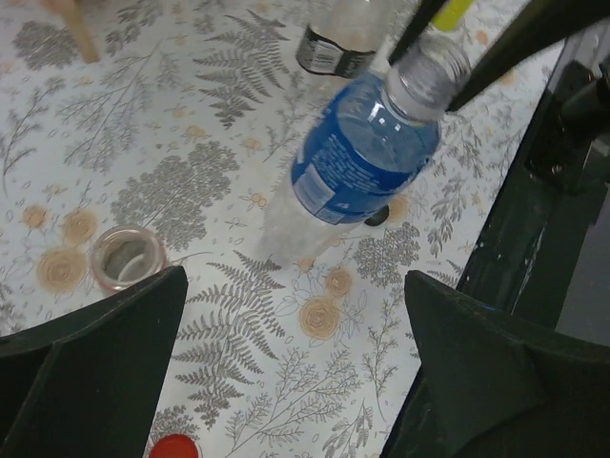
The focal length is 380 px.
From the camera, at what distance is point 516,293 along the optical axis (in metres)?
0.418

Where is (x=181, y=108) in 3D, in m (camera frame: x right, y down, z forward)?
(-0.121, -0.129, 0.387)

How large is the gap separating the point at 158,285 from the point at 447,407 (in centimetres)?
10.0

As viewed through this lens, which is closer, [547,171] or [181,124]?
[181,124]

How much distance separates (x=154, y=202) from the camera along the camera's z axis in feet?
1.176

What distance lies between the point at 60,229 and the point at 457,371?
350 millimetres

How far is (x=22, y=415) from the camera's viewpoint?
68 mm

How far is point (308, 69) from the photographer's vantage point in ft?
1.221

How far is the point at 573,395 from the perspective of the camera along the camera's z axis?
61 millimetres

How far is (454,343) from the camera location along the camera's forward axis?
0.107 metres

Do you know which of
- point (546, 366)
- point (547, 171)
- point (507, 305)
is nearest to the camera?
point (546, 366)

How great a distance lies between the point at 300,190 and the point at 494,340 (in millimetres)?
162

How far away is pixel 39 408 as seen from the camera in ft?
0.235

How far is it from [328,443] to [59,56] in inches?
18.06

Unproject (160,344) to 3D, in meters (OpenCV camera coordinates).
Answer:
(-0.048, 0.039, 0.130)

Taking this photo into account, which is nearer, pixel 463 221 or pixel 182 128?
pixel 182 128

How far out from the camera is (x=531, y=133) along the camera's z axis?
0.479m

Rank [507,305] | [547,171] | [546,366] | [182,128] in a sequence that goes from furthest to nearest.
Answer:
[547,171] > [507,305] > [182,128] > [546,366]

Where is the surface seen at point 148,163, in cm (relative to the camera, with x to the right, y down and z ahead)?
(-14.7, -6.8, 36.6)

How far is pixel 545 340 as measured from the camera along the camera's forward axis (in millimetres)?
77

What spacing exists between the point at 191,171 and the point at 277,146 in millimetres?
94

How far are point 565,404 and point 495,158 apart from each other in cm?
45.6
